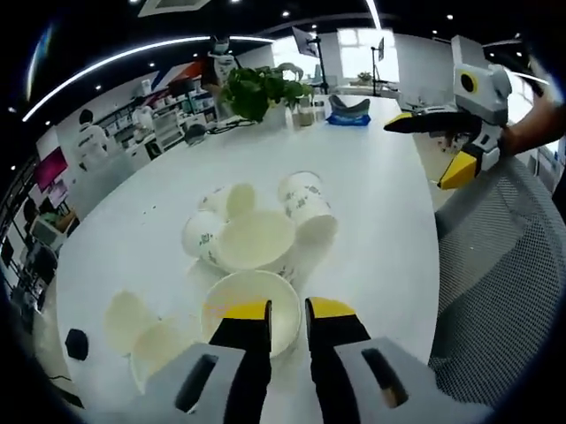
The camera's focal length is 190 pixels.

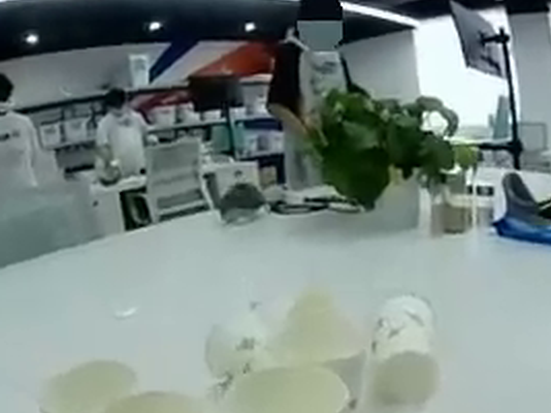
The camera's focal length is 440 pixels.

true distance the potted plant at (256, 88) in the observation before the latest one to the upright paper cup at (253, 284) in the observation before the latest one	66 cm
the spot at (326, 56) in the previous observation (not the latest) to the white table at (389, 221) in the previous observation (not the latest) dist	546 cm
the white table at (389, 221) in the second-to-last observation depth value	26 cm
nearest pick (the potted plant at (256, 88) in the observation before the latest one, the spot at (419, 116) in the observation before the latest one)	The spot at (419, 116) in the observation before the latest one
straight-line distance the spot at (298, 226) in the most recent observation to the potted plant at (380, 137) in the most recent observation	31 cm
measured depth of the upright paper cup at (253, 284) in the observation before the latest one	14 cm
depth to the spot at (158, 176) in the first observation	59 cm
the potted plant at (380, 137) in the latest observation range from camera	87 cm
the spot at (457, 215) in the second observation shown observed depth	87 cm
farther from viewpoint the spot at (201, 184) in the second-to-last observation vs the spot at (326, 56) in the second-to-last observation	The spot at (326, 56) in the second-to-last observation
